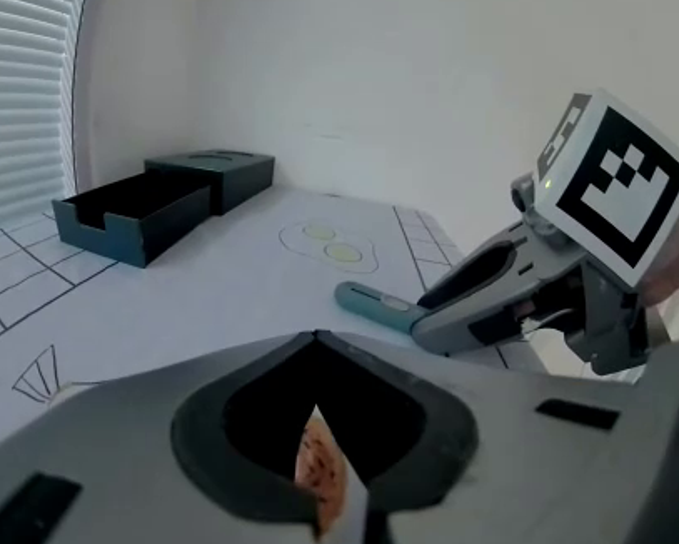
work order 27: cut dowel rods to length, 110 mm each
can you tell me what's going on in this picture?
a gripper camera looks over a white surface with line drawings on it, a dark open box at the back left, and another gripper with a black and white marker holding a teal-handled object on the right.
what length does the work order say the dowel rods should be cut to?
the dowel rods should be cut to 110 mm each.
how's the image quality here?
a bit dim and soft
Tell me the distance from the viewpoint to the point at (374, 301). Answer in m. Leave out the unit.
0.207
